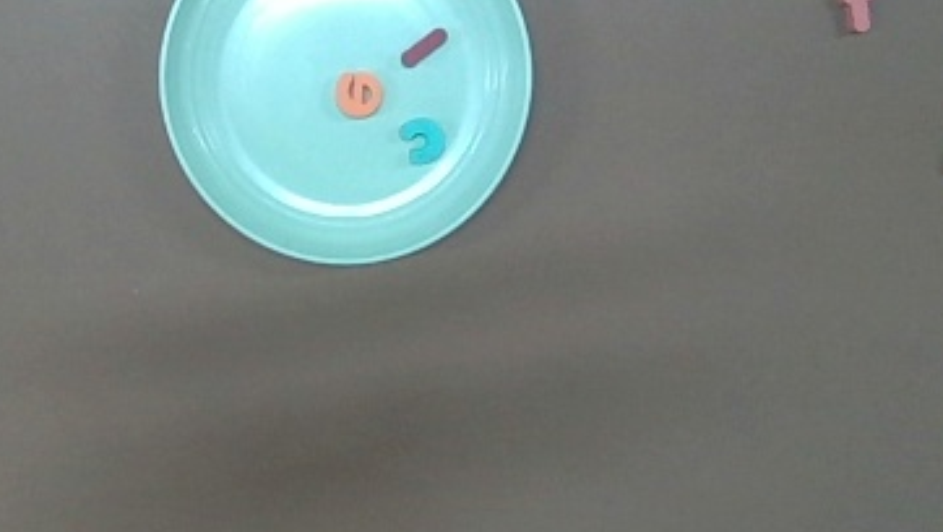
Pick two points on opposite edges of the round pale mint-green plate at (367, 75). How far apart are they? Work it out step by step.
Real span ≈ 19.7 cm
Endpoints: (160, 75), (530, 75)
Span in pixels = 530 - 160 = 370 px
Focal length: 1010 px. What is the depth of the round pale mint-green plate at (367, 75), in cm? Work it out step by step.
Depth = focal length · real span / span in pixels = 1010 · 19.7 / 370 = 53.8 cm
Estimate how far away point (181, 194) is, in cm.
57.1
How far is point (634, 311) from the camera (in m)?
0.577
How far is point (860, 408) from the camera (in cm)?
58.3
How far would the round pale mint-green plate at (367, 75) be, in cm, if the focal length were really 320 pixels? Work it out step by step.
Depth = focal length · real span / span in pixels = 320 · 19.7 / 370 = 17.0 cm
